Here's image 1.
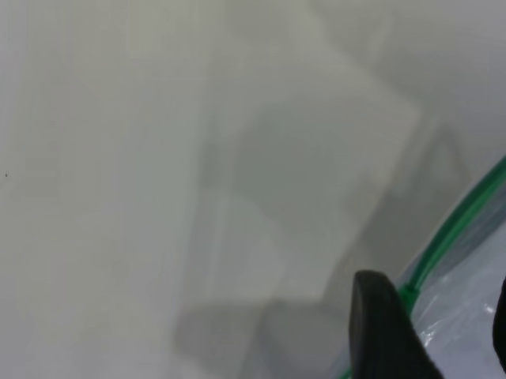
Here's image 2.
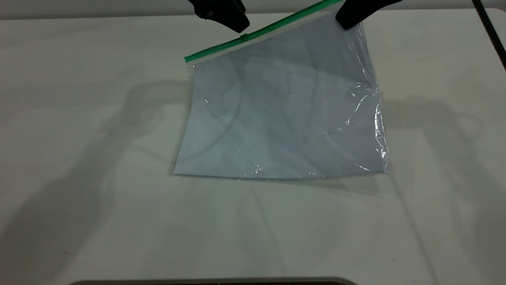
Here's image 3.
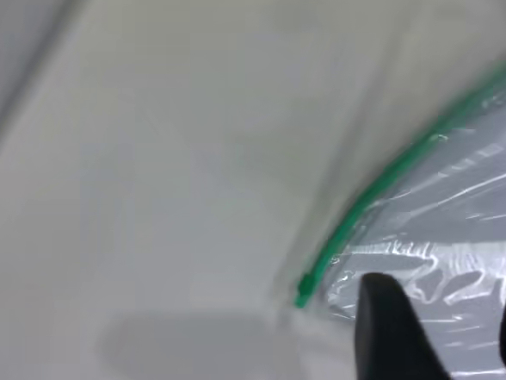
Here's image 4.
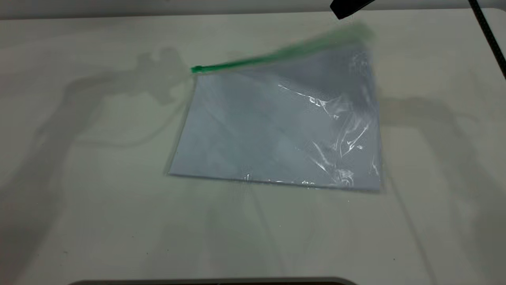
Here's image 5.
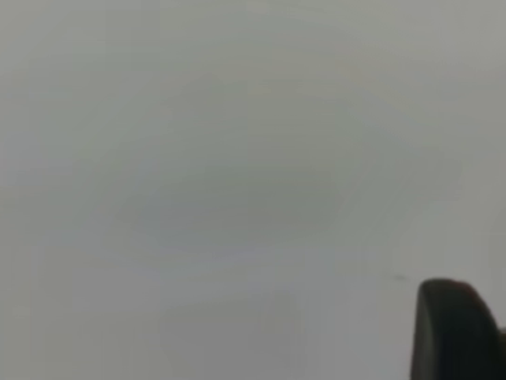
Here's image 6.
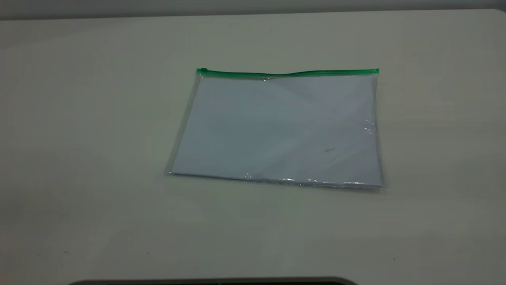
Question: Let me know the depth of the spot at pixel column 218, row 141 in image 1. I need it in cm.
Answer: 28.2 centimeters

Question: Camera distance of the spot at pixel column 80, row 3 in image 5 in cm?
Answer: 55.2 centimeters

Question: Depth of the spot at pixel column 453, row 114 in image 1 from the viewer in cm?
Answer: 28.5 centimeters

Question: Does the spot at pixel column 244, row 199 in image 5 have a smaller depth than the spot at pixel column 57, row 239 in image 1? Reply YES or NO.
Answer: NO

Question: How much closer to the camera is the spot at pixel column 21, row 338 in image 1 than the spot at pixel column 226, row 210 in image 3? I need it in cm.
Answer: 7.2 centimeters

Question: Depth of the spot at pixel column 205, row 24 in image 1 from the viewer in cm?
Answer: 29.6 centimeters

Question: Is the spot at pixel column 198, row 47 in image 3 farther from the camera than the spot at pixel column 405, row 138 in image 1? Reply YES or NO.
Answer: YES

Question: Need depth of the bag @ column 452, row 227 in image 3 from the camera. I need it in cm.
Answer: 33.4 centimeters

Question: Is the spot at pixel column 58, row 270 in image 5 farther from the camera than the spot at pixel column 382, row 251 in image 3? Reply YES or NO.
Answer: YES

